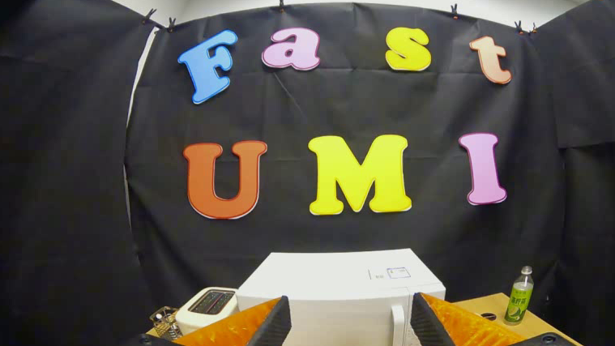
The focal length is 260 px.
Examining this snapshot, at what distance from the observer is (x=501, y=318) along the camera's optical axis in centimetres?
46.3

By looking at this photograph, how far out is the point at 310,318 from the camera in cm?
40.6

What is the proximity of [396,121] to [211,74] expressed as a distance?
732mm

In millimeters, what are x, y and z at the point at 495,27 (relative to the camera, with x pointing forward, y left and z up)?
(794, -828, 814)

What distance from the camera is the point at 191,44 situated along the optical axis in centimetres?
91.0

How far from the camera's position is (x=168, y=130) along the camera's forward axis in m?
0.87

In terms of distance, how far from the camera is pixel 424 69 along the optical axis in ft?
2.77

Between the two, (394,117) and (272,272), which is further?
(394,117)

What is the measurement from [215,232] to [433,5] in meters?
1.42

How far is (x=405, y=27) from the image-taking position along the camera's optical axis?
855mm

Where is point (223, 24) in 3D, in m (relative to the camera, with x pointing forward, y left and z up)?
(0.910, 0.398, 0.722)

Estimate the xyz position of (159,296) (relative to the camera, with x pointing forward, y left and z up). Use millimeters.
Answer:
(810, 629, -534)

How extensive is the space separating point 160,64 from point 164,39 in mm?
172

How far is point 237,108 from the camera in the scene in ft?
2.92

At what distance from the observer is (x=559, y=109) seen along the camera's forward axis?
2.171ft

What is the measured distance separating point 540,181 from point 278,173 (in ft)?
3.28

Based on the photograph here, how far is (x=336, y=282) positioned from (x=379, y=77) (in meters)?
0.78

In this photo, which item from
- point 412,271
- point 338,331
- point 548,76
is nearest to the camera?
point 338,331

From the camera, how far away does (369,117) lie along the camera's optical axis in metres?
0.85

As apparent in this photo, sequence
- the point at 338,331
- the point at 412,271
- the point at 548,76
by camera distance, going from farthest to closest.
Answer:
1. the point at 548,76
2. the point at 412,271
3. the point at 338,331

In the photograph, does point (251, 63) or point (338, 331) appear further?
point (251, 63)

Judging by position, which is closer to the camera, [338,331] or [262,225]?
[338,331]

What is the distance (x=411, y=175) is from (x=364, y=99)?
1.127 feet
